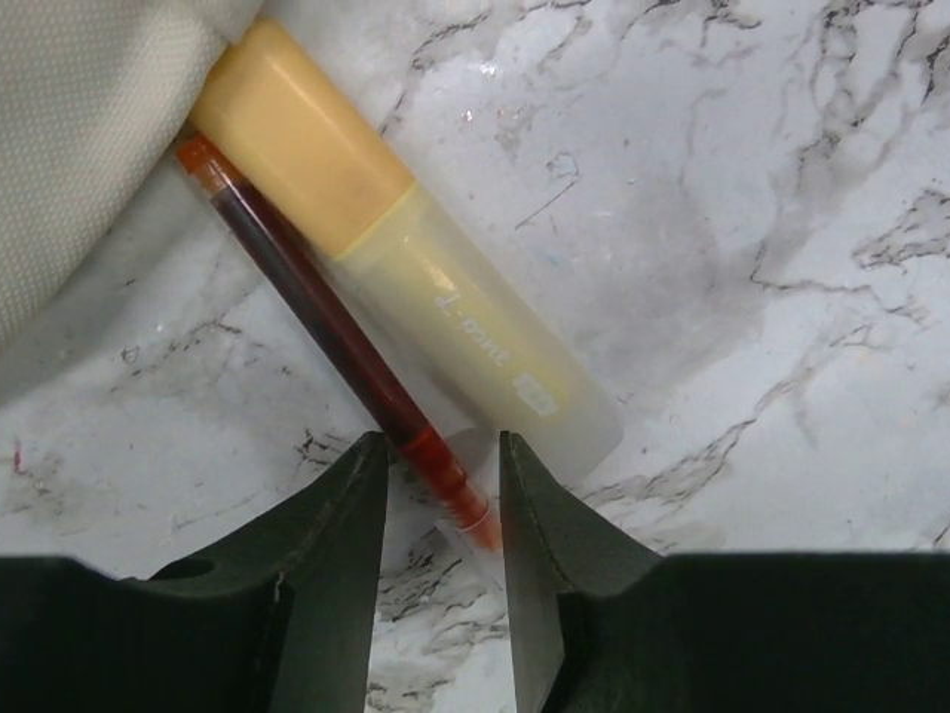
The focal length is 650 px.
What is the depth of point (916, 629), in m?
0.03
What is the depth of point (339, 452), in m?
0.15
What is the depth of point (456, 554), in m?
0.17
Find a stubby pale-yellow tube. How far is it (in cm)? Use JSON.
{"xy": [272, 112], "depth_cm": 11.4}
